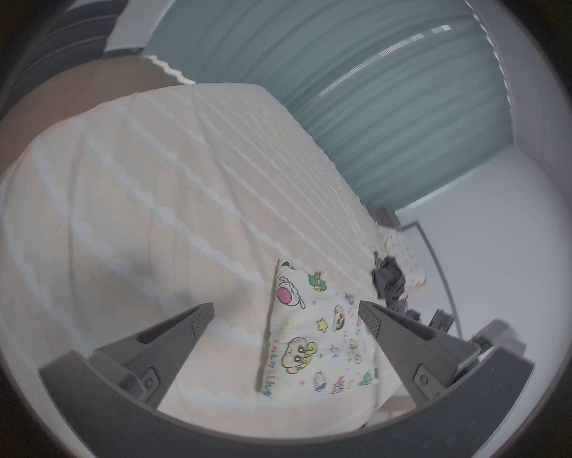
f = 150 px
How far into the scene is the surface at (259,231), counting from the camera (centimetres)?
25.9 centimetres.
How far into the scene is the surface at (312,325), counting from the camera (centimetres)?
18.9 centimetres.
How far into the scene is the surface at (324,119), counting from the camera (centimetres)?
111.4 centimetres.
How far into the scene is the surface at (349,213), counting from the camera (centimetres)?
76.4 centimetres.
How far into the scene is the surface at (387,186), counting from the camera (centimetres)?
153.2 centimetres.
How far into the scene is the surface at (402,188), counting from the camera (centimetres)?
152.5 centimetres.
